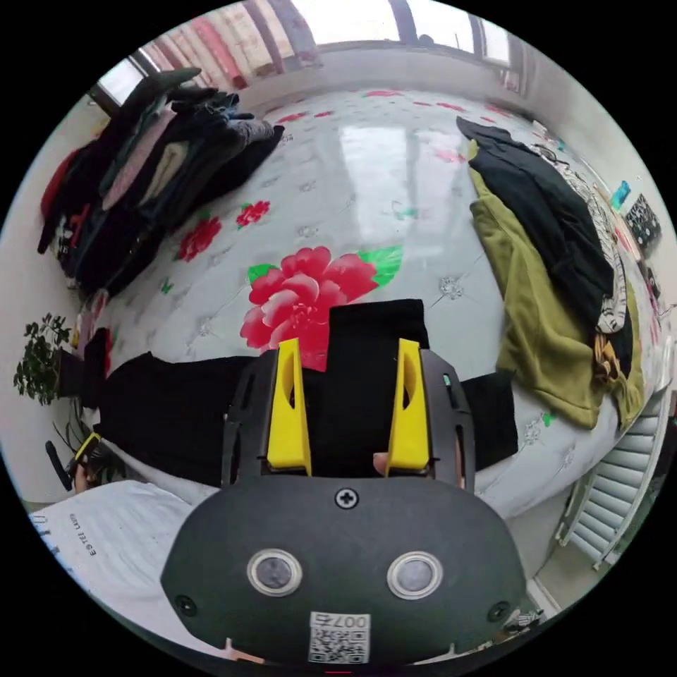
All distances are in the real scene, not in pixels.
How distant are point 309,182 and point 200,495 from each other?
60.5 centimetres

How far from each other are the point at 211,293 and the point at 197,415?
201mm

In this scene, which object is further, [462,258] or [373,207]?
[373,207]

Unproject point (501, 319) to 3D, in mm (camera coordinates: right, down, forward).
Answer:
(207, -32, 204)

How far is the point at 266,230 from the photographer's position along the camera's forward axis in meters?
0.305

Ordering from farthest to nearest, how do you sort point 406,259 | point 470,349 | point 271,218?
point 271,218 > point 406,259 > point 470,349

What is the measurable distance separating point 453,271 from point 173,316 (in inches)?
19.31

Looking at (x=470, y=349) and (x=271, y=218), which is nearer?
(x=470, y=349)

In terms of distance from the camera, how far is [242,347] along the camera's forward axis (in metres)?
0.258

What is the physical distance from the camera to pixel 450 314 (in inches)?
8.60

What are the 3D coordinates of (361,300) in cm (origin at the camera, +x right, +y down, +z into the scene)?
(2.6, -5.5, 24.2)

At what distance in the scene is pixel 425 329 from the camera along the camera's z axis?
0.218m

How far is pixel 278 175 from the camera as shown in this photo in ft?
1.151

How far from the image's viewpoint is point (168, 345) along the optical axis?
29.3 centimetres

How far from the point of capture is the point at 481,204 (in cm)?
21.2

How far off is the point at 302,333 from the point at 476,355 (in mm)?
216

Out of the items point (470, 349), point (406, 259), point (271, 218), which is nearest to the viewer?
point (470, 349)

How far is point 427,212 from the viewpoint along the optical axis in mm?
257

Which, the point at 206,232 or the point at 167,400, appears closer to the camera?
the point at 167,400

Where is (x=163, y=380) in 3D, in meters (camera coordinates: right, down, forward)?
(-0.308, 0.062, 0.260)

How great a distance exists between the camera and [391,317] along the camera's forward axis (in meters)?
0.223

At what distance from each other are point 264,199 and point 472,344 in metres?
0.458

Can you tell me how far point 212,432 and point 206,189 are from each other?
0.554 m
